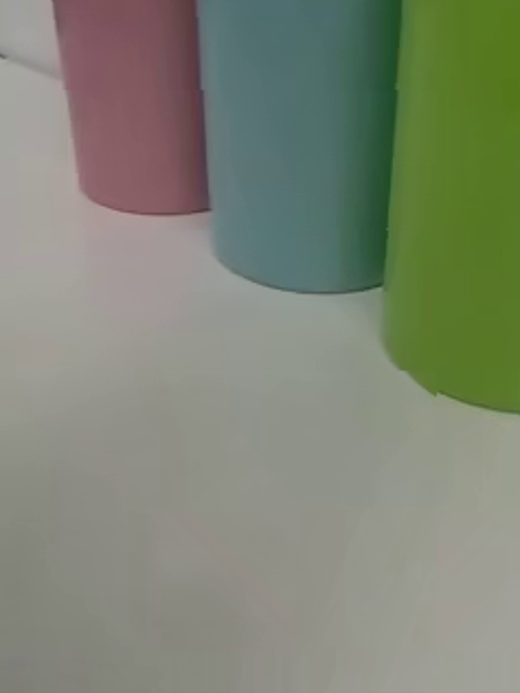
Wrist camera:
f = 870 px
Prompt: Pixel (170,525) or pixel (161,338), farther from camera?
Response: Pixel (161,338)

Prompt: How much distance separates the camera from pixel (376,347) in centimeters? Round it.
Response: 51 centimetres

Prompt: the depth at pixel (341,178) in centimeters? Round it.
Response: 52 centimetres

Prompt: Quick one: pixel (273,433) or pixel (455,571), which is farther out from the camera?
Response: Pixel (273,433)

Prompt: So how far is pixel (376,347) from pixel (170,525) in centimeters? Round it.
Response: 18 centimetres

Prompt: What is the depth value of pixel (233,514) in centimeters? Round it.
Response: 39 centimetres

